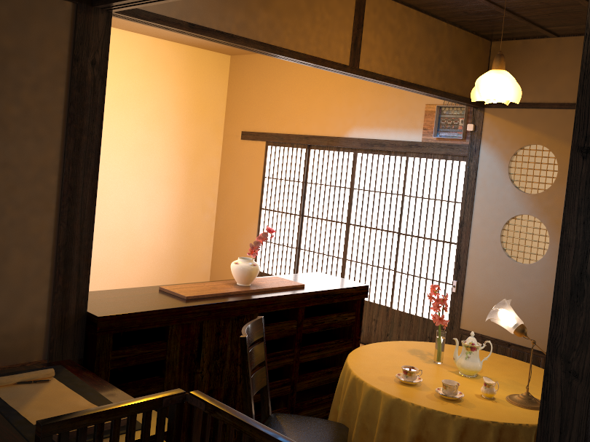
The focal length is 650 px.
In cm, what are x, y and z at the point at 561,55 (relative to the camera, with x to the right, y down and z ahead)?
(219, -136, 535)

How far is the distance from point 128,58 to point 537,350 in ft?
16.6

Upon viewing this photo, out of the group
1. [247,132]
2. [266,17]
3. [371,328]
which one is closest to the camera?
[266,17]

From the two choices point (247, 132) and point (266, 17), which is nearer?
point (266, 17)

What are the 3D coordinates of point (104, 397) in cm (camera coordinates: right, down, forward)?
(-78, 72, 264)

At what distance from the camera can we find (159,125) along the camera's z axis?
24.6 ft

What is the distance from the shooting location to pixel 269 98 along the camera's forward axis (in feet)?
25.1

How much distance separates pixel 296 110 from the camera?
737cm

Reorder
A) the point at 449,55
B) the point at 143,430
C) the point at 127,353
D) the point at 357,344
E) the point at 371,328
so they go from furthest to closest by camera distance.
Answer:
the point at 371,328 > the point at 449,55 > the point at 357,344 > the point at 127,353 > the point at 143,430

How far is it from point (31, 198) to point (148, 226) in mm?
4739

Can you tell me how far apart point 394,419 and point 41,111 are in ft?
7.38

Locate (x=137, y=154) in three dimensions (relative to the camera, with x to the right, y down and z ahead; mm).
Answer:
(-1818, -763, 7342)

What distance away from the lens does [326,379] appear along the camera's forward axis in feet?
14.8

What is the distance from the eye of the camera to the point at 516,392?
357 cm

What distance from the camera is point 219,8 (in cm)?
351

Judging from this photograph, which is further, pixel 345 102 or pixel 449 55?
pixel 345 102

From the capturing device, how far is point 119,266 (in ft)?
24.2

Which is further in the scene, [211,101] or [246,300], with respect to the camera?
[211,101]

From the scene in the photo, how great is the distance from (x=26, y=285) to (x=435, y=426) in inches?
80.0

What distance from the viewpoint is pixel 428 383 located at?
3.55 meters

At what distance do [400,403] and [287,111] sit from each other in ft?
15.7

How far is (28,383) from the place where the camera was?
8.80 ft

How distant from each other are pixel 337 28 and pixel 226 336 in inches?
83.3
